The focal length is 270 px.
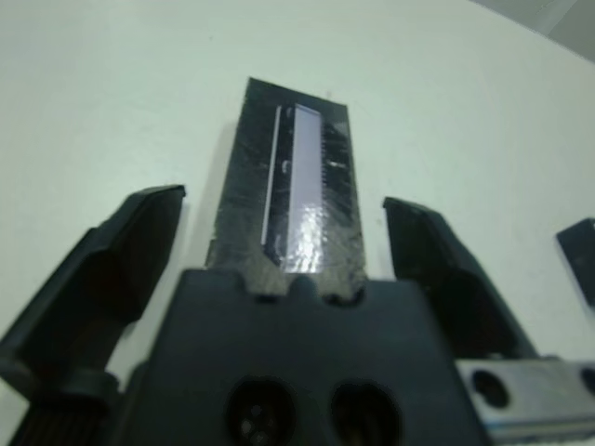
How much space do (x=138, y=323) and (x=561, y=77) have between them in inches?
21.96

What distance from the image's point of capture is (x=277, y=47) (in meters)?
0.195

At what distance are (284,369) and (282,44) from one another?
0.220m

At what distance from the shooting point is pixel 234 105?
0.500ft

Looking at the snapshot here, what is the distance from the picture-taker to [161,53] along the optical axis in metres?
0.160

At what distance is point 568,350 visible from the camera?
0.127 metres

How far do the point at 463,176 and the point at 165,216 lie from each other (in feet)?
0.584

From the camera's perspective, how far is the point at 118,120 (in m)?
0.126

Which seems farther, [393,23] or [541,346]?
[393,23]

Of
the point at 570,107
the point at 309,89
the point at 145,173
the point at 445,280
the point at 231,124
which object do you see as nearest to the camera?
the point at 445,280

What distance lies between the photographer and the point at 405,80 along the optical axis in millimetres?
221

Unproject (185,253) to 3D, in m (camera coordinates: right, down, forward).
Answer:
(-0.035, 0.011, 0.100)

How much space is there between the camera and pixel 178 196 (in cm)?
10.4

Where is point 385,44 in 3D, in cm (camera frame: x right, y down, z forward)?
(9.5, -16.4, 24.9)

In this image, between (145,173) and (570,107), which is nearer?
(145,173)

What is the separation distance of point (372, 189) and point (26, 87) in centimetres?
17.4

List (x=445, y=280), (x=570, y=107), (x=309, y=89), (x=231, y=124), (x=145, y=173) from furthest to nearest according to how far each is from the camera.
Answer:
(x=570, y=107) → (x=309, y=89) → (x=231, y=124) → (x=145, y=173) → (x=445, y=280)

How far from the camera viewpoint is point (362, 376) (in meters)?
0.043

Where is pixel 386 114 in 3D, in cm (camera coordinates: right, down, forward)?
(7.2, -7.5, 18.8)

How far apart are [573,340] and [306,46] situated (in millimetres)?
243

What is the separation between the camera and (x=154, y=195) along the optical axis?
0.088 m

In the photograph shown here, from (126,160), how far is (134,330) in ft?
0.235

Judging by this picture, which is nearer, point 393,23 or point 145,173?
point 145,173
